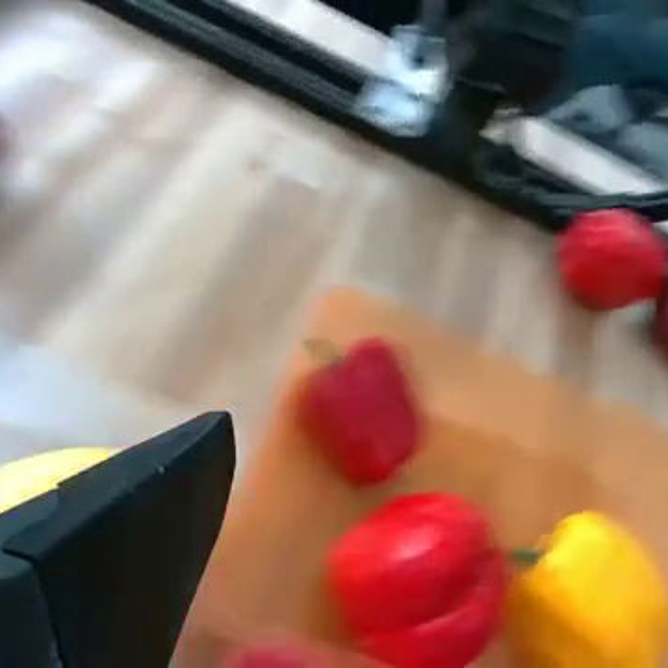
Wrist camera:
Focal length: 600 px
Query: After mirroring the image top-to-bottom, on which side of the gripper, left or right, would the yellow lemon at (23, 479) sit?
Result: Left.
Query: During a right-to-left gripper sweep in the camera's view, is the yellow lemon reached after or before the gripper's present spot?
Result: After.
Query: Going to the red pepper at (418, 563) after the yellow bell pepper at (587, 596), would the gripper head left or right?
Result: Left.
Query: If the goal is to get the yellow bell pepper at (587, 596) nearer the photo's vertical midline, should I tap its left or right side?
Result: Right.
